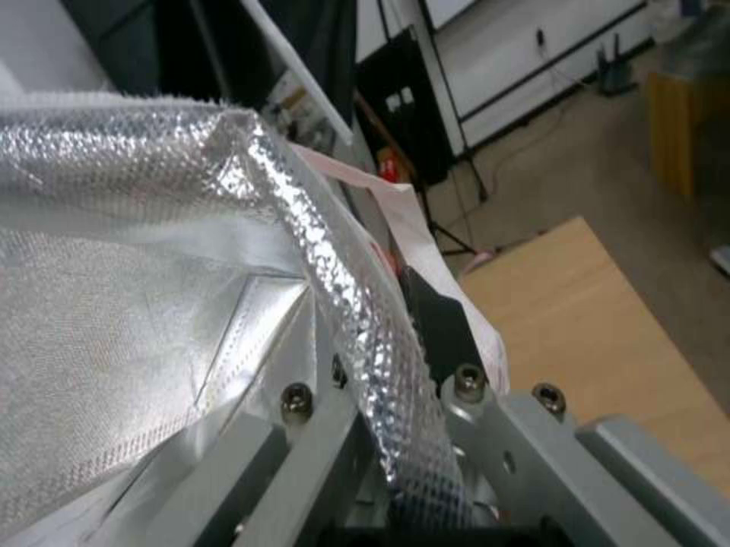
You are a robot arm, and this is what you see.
- Is the surface at [469, 205] farther from the camera than the surface at [542, 219], or is it the other way around?
[A] the surface at [469, 205] [B] the surface at [542, 219]
- A
- The surface at [401, 83] is less than 4.6ft from camera, true?
[A] Yes [B] No
- B
- Find the depth of the surface at [562, 62].
[A] 8.2ft [B] 4.4ft [C] 15.3ft
- A
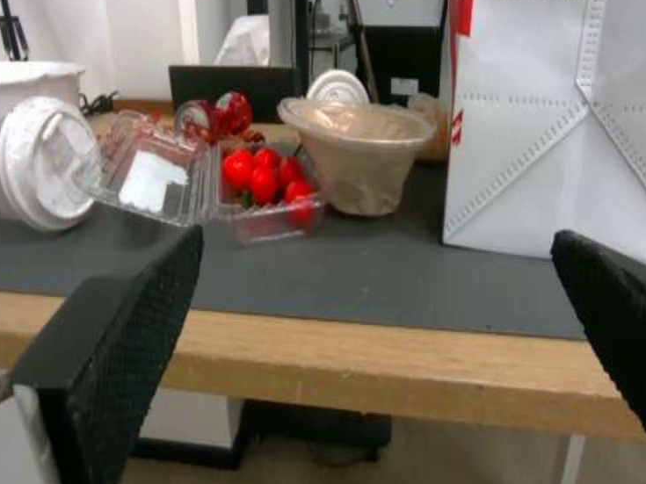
- Is the surface at [323, 339] farther from the camera than the surface at [308, 466], or is it the other way around?
[A] the surface at [323, 339] [B] the surface at [308, 466]
- B
- The surface at [603, 375] is less than 0.3ft from camera, true?
[A] Yes [B] No
- B
- Find the depth of the surface at [533, 50].
[A] 1.0ft [B] 2.2ft [C] 1.4ft
- A
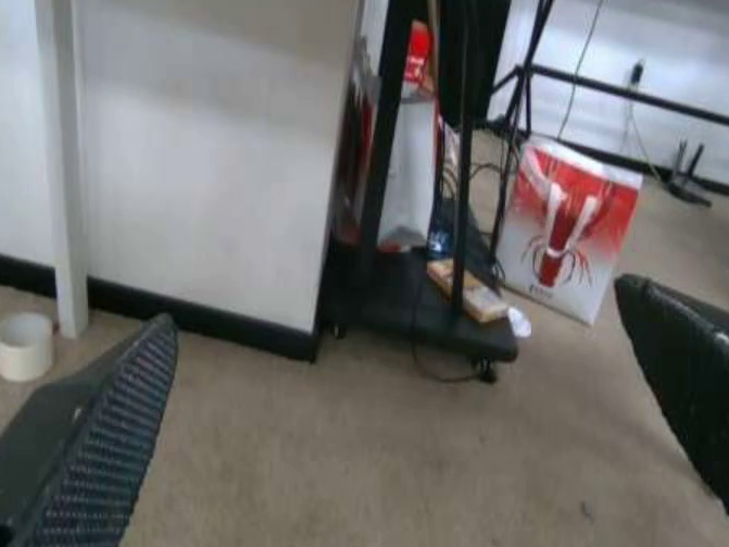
- Is the surface at [160, 164] farther from the camera than the surface at [703, 59], or is it the other way around?
[A] the surface at [160, 164] [B] the surface at [703, 59]
- B
- The surface at [134, 353] is less than 0.4ft from camera, true?
[A] Yes [B] No
- A
- Find the depth of the surface at [495, 172].
[A] 12.2ft [B] 4.7ft [C] 2.9ft [D] 7.6ft
- D
